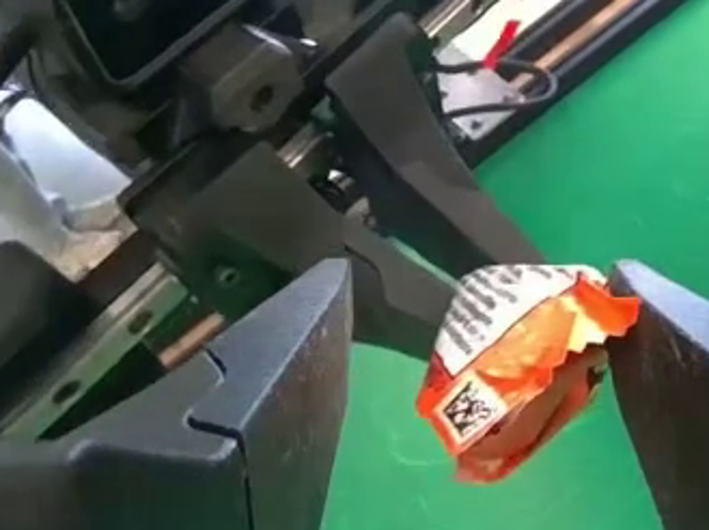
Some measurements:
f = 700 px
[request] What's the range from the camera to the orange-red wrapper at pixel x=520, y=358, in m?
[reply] Roughly 0.099 m
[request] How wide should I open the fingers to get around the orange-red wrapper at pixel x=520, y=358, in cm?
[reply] Roughly 2.4 cm
